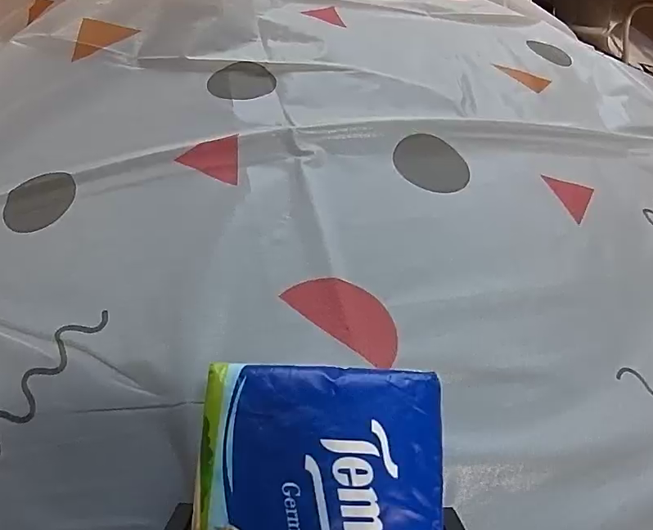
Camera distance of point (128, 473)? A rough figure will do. Approx. 11 centimetres.
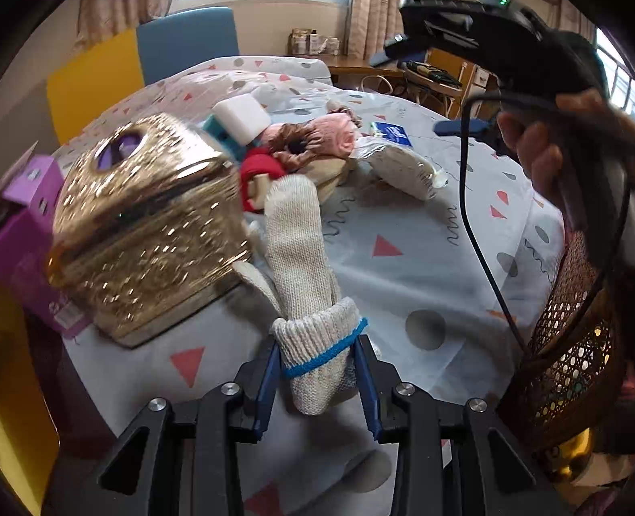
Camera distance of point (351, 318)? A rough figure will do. Approx. 12 centimetres.
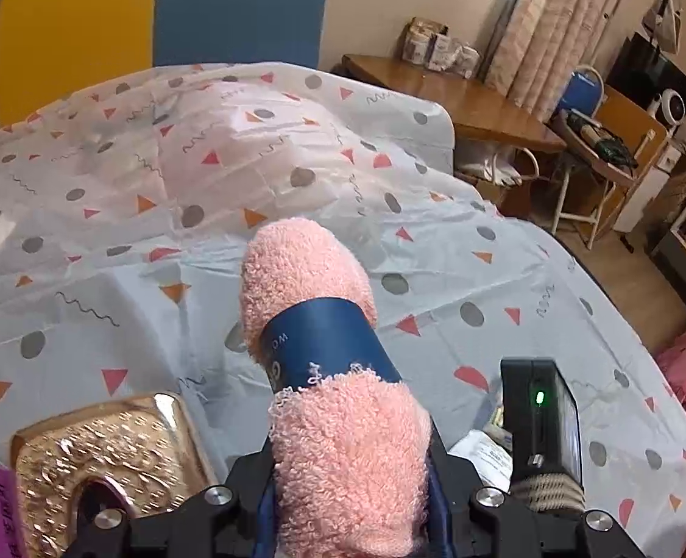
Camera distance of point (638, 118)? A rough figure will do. Approx. 132 centimetres.
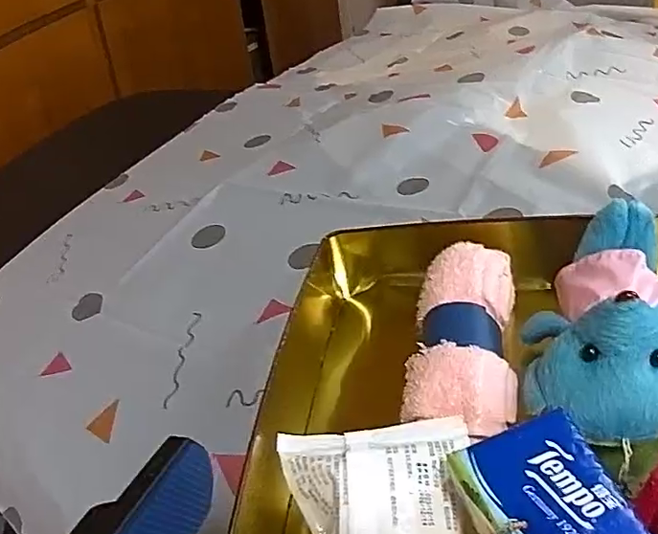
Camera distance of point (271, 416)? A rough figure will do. Approx. 27 centimetres.
